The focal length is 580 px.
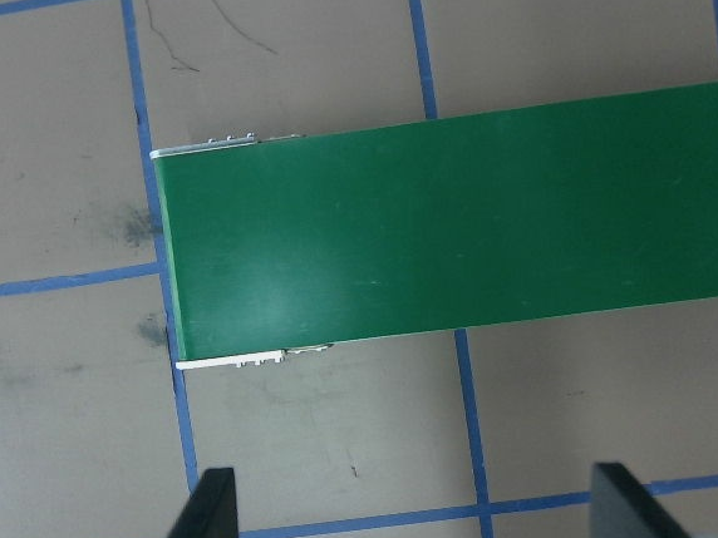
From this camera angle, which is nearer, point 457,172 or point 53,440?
point 457,172

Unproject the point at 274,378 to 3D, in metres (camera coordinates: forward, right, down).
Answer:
(0.492, -0.071, 0.092)

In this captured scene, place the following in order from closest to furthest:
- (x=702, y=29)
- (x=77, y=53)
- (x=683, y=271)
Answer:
(x=683, y=271), (x=702, y=29), (x=77, y=53)

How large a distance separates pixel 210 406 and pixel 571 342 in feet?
1.007

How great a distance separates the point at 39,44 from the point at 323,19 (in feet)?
0.809

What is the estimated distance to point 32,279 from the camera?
0.505m

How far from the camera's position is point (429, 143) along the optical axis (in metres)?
0.413

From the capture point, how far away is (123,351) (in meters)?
0.500

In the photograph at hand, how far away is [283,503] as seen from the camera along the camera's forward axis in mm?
493

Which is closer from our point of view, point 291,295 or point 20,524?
point 291,295

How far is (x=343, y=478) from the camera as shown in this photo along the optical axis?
1.605ft

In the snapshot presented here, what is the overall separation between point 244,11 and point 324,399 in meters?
0.333

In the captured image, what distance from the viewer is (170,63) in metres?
0.493

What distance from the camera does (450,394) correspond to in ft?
1.581

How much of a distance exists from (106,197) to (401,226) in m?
0.262

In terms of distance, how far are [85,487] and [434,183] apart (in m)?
0.393

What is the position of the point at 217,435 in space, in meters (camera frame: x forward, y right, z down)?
(0.496, -0.120, 0.142)

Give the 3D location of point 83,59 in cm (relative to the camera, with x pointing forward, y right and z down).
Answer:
(49.8, -23.6, -18.0)

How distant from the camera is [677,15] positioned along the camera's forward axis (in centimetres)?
46.4

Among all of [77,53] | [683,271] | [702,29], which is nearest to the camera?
[683,271]

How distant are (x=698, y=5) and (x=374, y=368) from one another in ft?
1.302

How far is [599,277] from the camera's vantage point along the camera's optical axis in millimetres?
404
